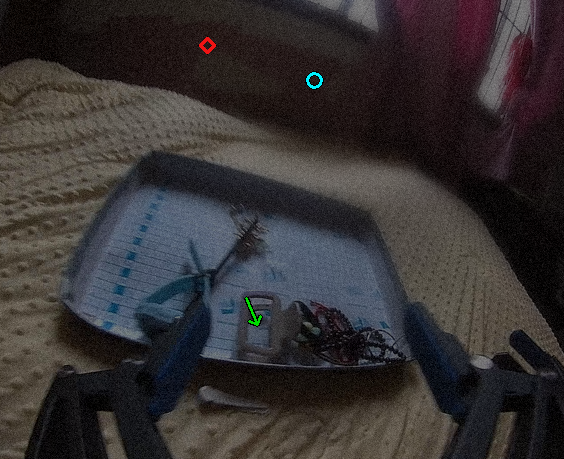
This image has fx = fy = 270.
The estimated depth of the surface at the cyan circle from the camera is 95.5 centimetres.
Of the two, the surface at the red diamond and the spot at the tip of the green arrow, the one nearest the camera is the spot at the tip of the green arrow.
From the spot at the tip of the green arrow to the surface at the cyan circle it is 99.9 centimetres.
